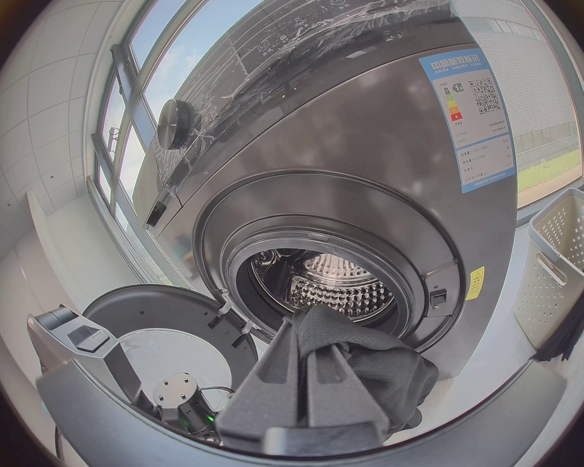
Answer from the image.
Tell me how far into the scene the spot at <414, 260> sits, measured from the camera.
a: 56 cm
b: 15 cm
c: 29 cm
b
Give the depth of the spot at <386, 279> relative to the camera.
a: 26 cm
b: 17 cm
b
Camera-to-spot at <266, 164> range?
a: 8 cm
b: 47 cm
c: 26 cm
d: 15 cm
d
